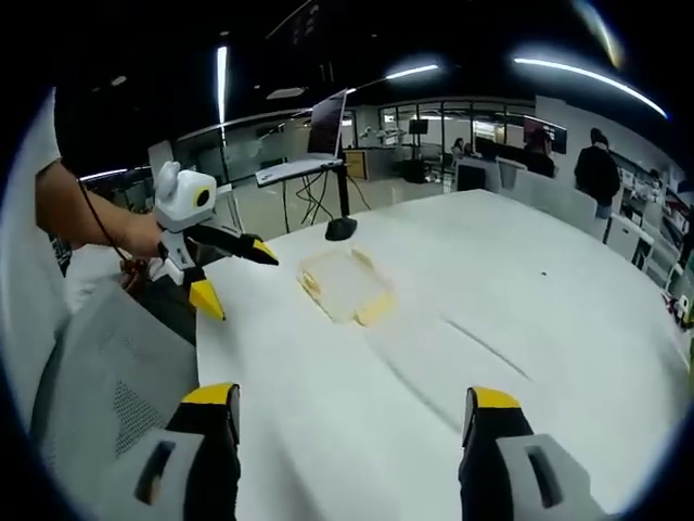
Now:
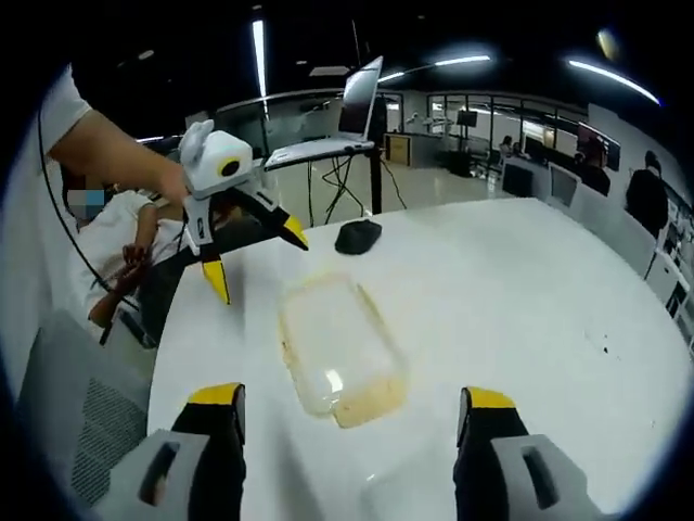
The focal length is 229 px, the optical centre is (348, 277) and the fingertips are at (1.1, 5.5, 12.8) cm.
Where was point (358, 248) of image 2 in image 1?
[343, 235]
